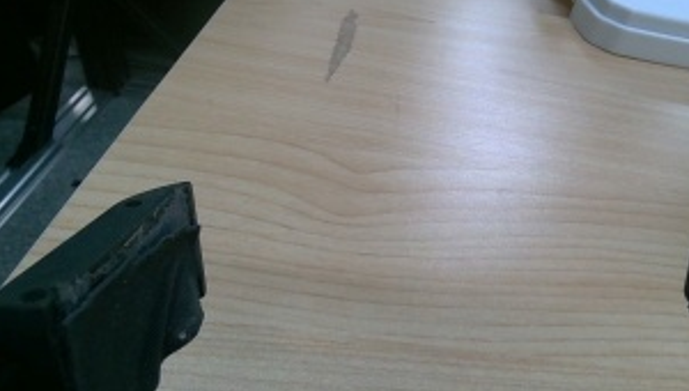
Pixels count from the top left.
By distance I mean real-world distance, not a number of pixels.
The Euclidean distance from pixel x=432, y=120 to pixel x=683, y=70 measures 20.7 centimeters.
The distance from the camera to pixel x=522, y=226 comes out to 17.8 centimeters.
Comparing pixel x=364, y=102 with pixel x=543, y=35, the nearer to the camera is pixel x=364, y=102.
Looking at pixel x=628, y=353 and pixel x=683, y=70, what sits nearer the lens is pixel x=628, y=353.
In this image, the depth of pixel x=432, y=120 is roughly 22.5 centimeters.
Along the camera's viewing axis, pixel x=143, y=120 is 20.2 centimeters out.
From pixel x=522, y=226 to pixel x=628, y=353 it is 5.5 centimeters.
